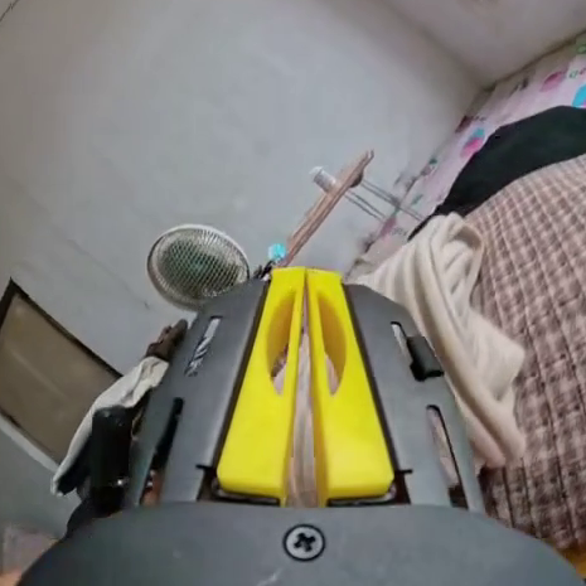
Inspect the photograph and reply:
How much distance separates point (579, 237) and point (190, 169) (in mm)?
1848

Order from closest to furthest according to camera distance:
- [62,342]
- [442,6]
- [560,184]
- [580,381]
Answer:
[580,381], [560,184], [442,6], [62,342]

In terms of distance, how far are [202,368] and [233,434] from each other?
18 millimetres

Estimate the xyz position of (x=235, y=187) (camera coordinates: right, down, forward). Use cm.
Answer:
(-31.2, -56.4, 181.8)

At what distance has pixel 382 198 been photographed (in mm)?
1957

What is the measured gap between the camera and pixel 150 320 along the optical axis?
6.326 feet

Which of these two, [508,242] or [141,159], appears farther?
[141,159]

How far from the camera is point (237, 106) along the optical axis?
1.717 metres

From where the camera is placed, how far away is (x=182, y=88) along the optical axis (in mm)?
1648

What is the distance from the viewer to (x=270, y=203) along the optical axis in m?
1.866

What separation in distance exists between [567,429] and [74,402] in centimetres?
257.4

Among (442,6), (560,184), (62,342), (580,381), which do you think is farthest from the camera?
(62,342)

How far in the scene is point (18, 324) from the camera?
6.156 ft

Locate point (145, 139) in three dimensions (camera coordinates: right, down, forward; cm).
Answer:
(-79.7, -81.5, 168.5)

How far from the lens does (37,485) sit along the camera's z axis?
6.834 ft

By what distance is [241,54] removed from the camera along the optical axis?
1.646m

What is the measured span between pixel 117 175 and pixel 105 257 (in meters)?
0.459

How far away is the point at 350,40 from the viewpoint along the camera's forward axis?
170.3 centimetres

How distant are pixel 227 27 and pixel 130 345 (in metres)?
1.908

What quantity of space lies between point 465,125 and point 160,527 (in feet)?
7.545

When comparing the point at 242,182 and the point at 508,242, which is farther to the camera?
the point at 242,182

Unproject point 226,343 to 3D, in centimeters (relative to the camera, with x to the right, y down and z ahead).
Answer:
(-1.7, 1.3, 8.7)

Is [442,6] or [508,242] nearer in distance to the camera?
[508,242]
